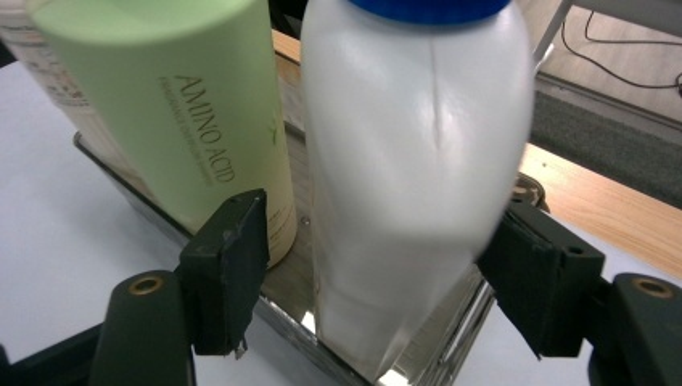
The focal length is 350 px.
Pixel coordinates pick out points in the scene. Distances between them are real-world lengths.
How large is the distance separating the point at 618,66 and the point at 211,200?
1881mm

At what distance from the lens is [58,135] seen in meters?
0.326

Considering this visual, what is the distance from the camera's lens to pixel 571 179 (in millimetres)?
334

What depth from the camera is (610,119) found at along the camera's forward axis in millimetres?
1286

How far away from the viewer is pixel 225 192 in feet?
0.541

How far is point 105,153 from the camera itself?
0.207 m

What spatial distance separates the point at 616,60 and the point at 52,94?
6.404 feet

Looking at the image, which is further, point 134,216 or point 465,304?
point 134,216

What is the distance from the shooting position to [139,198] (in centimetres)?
20.1

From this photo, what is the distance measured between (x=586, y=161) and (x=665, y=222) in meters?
1.016

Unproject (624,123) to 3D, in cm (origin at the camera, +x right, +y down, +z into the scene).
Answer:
(105.2, -25.7, 128.3)

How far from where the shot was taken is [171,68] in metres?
0.110

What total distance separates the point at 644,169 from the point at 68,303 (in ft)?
4.996

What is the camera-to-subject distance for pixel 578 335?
72mm

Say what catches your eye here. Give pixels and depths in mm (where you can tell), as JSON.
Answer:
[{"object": "green bottle", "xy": [184, 105], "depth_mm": 122}, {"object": "white bottle", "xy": [410, 145]}]

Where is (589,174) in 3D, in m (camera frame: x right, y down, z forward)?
(0.243, -0.018, 0.339)

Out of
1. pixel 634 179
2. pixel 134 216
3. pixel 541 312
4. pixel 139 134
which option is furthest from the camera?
pixel 634 179

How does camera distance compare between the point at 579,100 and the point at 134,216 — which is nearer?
the point at 134,216
